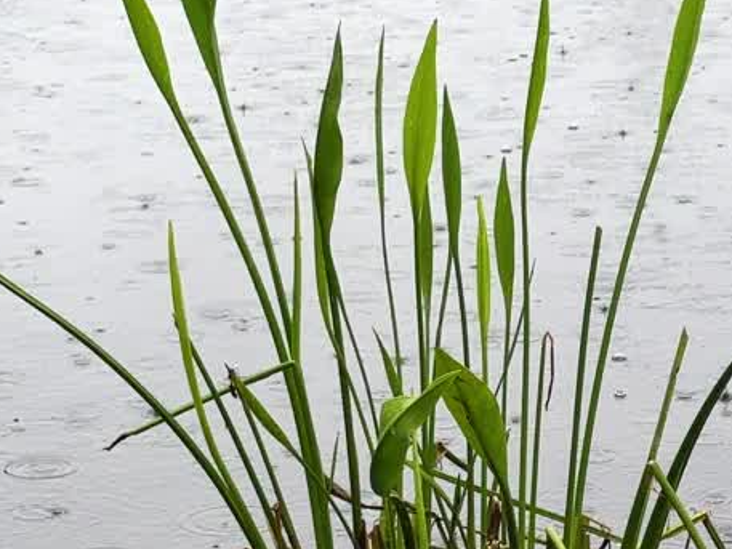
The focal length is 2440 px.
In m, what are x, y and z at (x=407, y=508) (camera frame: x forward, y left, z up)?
(2.86, -0.05, -0.27)

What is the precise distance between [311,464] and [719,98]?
4.04 meters

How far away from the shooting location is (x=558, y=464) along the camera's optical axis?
13.3ft

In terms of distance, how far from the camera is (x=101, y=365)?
15.4 ft

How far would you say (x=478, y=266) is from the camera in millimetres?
3023

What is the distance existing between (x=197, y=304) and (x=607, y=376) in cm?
98

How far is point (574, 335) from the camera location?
4.69 m

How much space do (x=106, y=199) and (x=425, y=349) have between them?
118 inches

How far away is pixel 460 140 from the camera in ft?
21.0

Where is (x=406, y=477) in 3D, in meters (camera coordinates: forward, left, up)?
(3.46, -0.06, -0.29)

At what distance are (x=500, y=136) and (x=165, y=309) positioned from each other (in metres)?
1.54

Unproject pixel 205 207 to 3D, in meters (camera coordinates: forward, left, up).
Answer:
(5.76, 0.37, 0.16)

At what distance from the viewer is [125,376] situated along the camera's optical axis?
108 inches

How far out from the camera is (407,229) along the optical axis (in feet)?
18.4

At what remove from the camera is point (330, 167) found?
2.75 m

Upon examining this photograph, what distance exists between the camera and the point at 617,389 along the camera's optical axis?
445 centimetres
